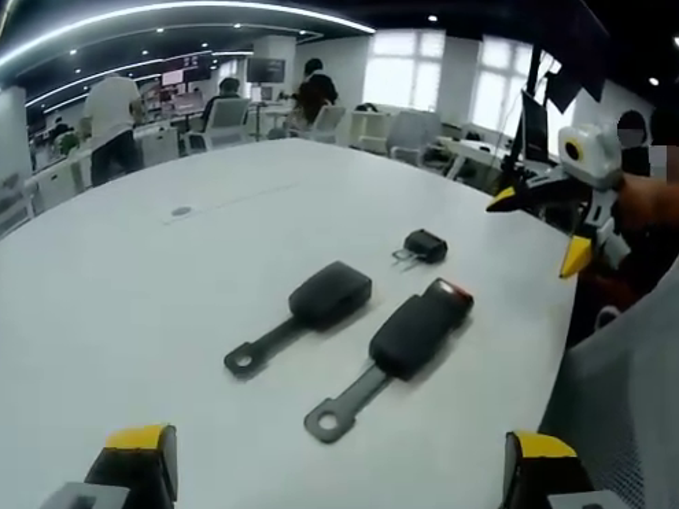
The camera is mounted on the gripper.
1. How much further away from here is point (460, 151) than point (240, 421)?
187.8cm.
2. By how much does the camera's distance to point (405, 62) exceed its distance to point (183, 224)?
365.0cm.
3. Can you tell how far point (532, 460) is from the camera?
6.1cm.
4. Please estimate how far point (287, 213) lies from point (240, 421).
35.9cm.
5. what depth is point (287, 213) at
48.1cm.
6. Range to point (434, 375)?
22.7cm.
